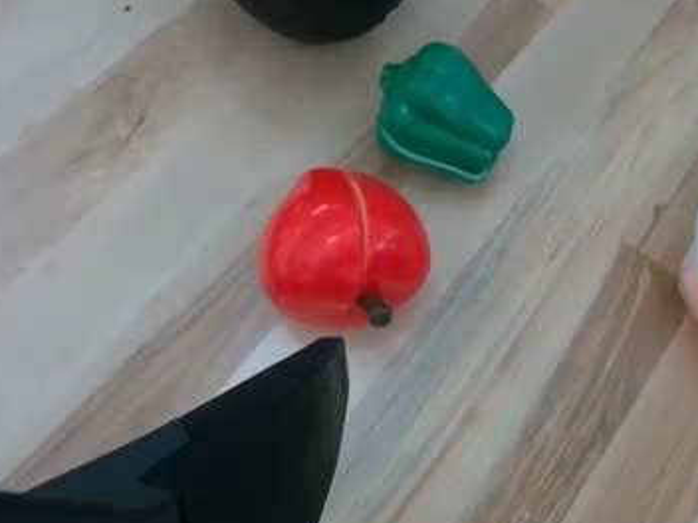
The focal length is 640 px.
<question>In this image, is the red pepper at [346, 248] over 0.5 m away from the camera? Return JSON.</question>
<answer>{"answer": false}</answer>
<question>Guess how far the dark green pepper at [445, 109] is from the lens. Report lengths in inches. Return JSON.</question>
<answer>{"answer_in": 9.6}</answer>
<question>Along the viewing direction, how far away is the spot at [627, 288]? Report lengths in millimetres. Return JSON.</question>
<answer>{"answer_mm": 259}</answer>
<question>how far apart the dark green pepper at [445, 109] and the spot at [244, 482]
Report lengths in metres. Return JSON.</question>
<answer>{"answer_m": 0.196}</answer>
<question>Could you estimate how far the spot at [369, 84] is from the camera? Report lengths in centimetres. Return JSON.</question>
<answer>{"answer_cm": 29.4}</answer>
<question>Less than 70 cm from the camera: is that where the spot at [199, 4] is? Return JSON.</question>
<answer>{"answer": true}</answer>
